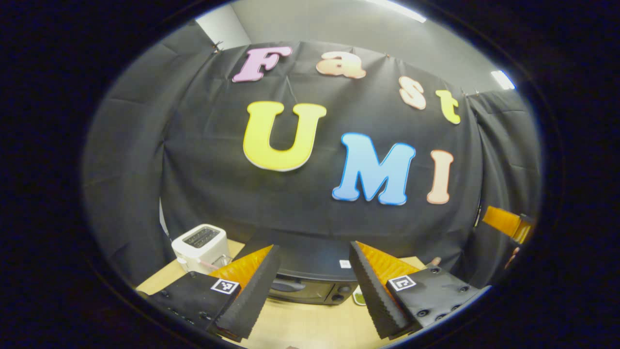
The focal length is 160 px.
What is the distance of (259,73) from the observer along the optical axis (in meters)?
0.612

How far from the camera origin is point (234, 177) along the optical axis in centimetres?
63.9

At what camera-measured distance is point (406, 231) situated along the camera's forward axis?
25.50 inches

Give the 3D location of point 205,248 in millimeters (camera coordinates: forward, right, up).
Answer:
(343, -319, -243)

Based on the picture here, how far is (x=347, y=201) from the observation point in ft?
2.099

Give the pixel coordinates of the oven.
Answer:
(310,286)

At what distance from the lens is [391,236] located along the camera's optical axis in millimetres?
655

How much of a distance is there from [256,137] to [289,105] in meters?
0.221

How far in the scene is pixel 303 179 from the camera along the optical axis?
636mm

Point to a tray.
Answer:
(359, 296)

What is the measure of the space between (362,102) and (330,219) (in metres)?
0.627

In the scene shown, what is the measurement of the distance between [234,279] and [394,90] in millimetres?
933

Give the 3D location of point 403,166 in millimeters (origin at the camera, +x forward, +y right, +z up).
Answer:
(625, 433, 62)

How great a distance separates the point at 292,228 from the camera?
2.184 ft

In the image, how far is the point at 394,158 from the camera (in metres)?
0.625

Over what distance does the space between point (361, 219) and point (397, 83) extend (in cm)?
83.7

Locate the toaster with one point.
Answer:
(200, 247)
